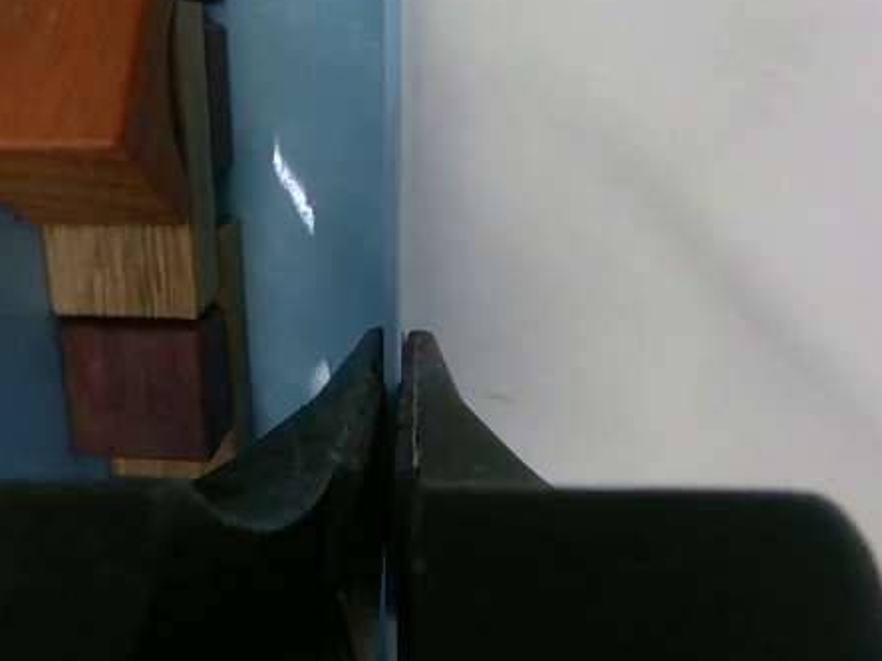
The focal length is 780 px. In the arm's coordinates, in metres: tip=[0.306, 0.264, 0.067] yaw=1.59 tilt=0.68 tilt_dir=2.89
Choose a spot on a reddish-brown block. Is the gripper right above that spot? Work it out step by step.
Reddish-brown block: pixel (147, 384)
Spot straight below the gripper: (369, 289)
Offset right in the picture ≈ -0.048 m
Offset up in the picture ≈ -0.009 m
Picture right, in the arm's axes = (cos(yaw), sin(yaw)) = (cos(1.59), sin(1.59)) = (-0.019, 1.000)
Picture up, in the arm's axes = (-sin(yaw), cos(yaw)) = (-1.000, -0.019)
Move = offset right · picture right + offset up · picture up = -0.048 · (-0.019, 1.000) + (-0.009) · (-1.000, -0.019) = (0.010, -0.048) m
Goal = tip + move = (0.306, 0.264) + (0.010, -0.048) = (0.316, 0.216) m
Length of the move = √(0.010² + (-0.048)²) = 0.049 m
Lined up (within 0.02 m)? 0.049 ≥ 0.02, so no
